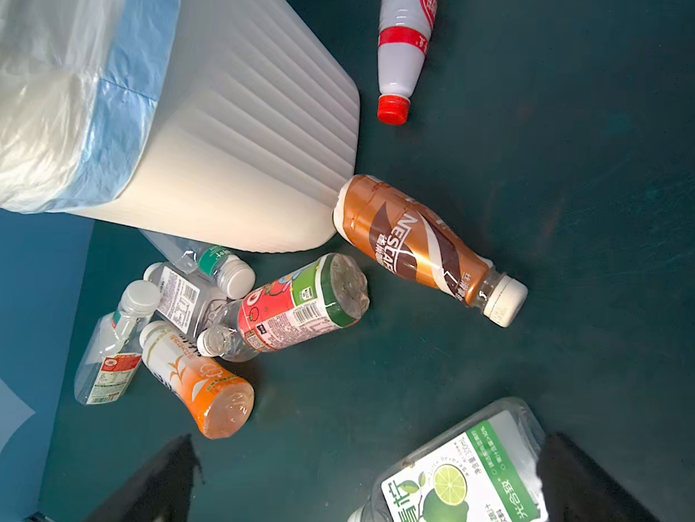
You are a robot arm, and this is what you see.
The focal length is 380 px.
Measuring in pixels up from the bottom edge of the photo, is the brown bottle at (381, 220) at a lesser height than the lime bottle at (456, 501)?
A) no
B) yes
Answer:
A)
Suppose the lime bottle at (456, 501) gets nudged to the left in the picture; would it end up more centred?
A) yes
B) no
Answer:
A)
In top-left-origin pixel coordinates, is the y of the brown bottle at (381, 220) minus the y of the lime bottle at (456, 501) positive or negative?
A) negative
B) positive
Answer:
A)
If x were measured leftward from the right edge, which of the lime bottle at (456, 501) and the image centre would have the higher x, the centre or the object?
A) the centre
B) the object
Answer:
A)
